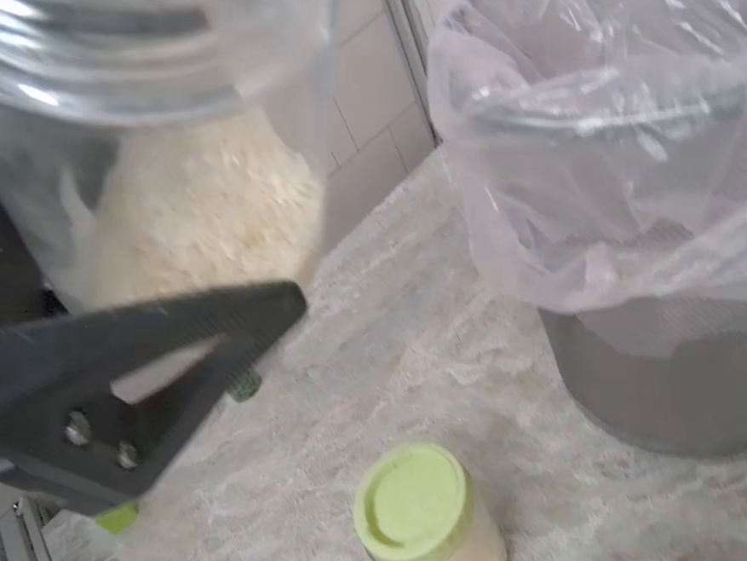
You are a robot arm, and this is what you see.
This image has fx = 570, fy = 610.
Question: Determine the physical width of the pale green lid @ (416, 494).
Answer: 78 mm.

